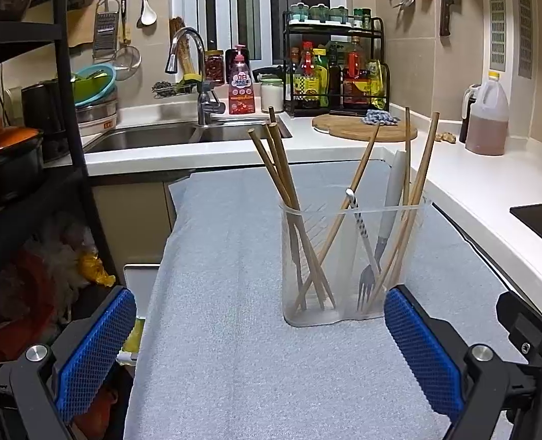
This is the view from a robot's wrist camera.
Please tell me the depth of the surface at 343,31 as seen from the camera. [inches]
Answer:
~40.0 inches
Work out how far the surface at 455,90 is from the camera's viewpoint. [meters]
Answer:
~0.810 meters
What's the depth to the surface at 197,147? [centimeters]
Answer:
~80.0 centimeters
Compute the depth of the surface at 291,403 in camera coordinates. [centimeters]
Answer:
~25.6 centimeters
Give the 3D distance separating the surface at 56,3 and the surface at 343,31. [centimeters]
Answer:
~98.8 centimeters
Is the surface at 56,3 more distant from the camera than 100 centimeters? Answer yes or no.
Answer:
no
